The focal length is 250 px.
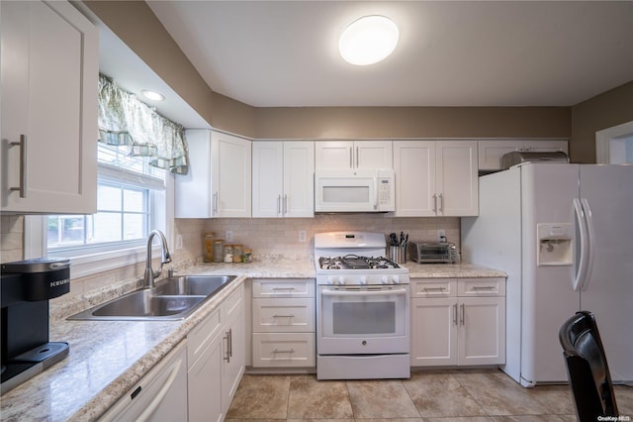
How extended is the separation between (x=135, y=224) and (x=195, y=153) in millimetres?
764

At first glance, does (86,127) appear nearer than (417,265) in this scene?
Yes

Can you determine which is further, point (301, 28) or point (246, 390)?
point (246, 390)

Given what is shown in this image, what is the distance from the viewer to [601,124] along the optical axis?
2.23 metres

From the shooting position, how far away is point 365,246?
259cm

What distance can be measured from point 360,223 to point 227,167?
4.82 feet

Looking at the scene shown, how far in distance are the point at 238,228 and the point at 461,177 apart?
7.74 feet

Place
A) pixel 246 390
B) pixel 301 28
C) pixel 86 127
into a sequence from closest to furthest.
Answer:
pixel 86 127, pixel 301 28, pixel 246 390

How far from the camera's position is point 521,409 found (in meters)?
1.74

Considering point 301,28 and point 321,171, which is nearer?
point 301,28

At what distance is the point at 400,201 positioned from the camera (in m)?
2.45

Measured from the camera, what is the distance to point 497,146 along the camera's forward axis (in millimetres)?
2467

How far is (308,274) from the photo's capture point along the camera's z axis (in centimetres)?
208

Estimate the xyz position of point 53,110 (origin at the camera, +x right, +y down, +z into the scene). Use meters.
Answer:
(-0.86, -0.33, 0.81)

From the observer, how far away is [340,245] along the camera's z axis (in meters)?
2.58

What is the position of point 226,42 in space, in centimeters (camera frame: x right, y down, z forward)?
(-56, -106, 156)

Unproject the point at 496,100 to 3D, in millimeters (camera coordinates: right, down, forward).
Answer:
(1686, -1036, 2334)

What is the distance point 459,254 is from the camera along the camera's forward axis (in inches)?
108

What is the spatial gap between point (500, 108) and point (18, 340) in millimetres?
3497

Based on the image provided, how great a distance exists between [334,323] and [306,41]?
6.72 ft

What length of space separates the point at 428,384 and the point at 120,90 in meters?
2.97

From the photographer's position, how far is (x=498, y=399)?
72.1 inches

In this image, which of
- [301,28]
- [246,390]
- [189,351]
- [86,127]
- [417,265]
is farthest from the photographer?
[417,265]
